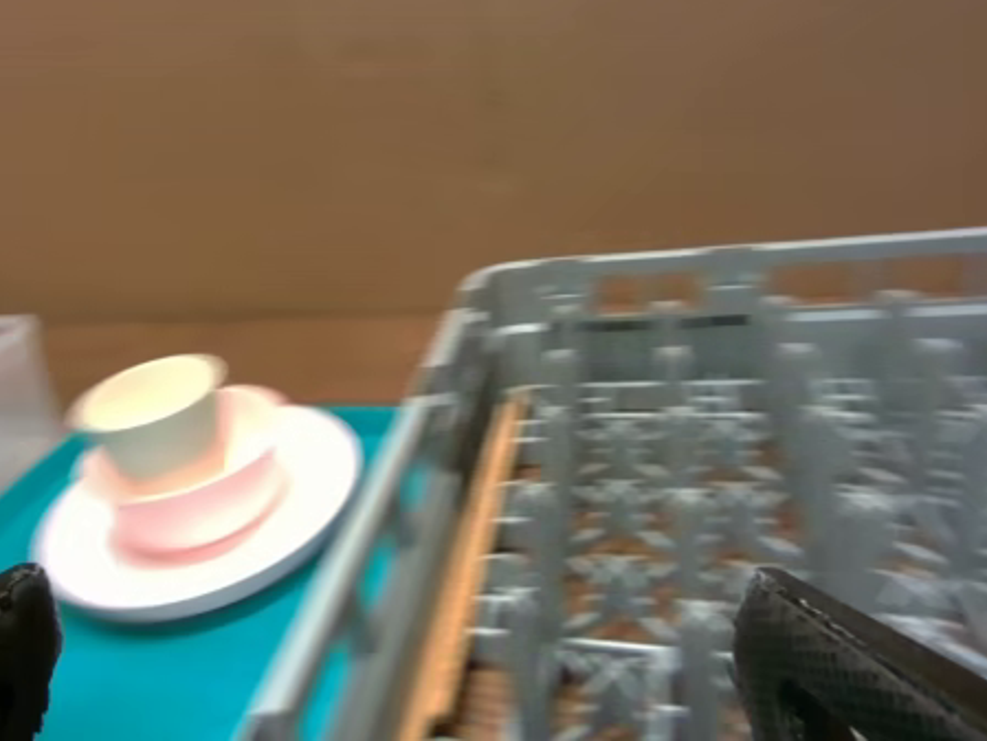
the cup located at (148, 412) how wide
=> Approximately 3.2 in.
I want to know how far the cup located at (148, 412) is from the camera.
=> Approximately 14.9 in.
